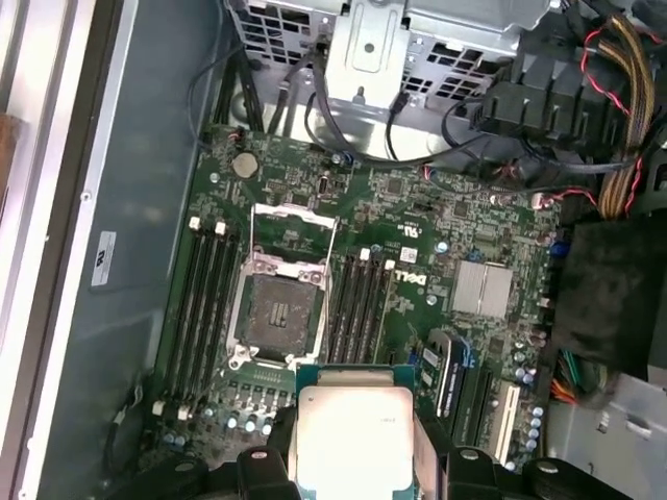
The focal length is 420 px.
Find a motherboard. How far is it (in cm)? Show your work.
Pixel: (318, 257)
Edge pixels: (171, 293), (537, 361)
Apparent size = √((537 − 171)² + (361 − 293)²) = 372 px
Real size ≈ 30.8 cm
Depth = focal length × real size ÷ apparent size = 420 × 30.8 ÷ 372 = 34.8 cm
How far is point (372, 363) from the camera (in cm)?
33.8
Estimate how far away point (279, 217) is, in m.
0.339
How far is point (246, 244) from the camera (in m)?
0.338
